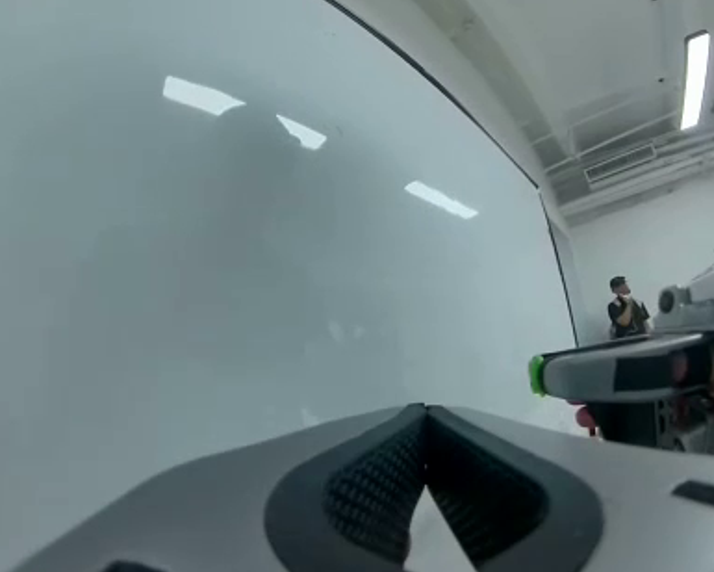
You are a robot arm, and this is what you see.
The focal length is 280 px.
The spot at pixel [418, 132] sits 0.372 metres from the camera.
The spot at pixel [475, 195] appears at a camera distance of 0.444 metres.
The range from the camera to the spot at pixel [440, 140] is 0.409 metres.
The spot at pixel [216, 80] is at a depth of 0.199 metres.
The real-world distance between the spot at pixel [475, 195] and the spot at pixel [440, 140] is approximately 0.116 metres.
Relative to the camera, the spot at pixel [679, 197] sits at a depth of 2.003 metres.
